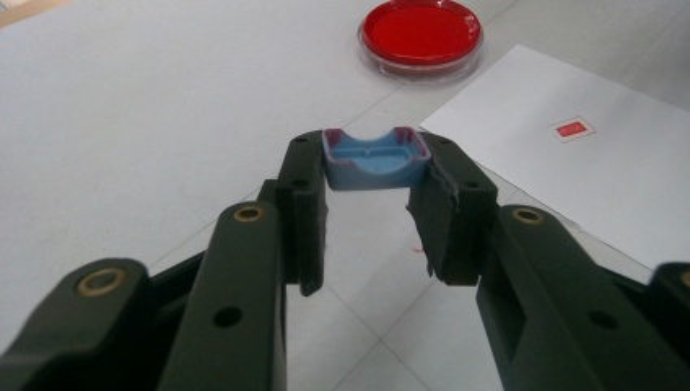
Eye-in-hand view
Which one is deeper in the image, the paper sheet @ 586,163 or the small blue plastic cap @ 375,157?
Answer:
paper sheet
Okay, the red dish @ 420,35 versus pixel 384,290: which one's closer to the camera?
Answer:
pixel 384,290
In terms of distance to the camera, which is greater: pixel 345,370 or pixel 337,215?
Answer:
pixel 337,215
